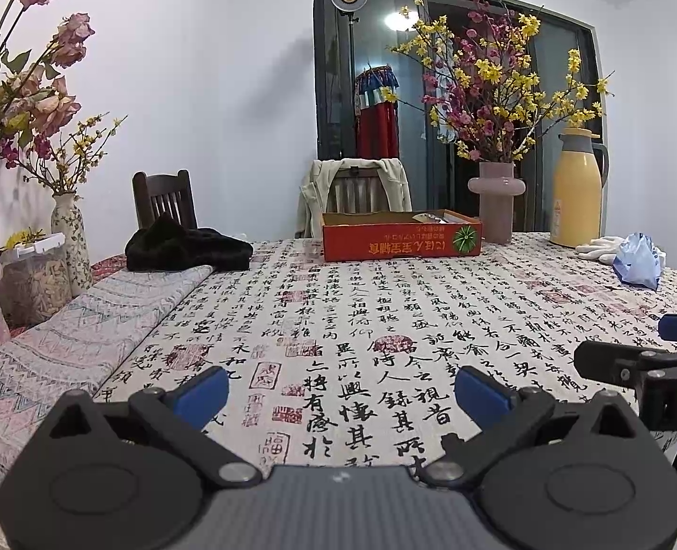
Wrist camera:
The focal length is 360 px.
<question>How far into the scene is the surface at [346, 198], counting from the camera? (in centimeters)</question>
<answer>166.6 cm</answer>
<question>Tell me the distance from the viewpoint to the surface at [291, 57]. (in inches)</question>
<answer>76.5 in</answer>
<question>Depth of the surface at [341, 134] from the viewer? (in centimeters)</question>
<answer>215.7 cm</answer>
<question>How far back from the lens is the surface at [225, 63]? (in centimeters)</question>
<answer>183.1 cm</answer>
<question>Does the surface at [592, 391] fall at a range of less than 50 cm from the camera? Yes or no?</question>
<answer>yes</answer>
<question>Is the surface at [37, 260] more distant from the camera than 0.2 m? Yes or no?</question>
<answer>yes</answer>
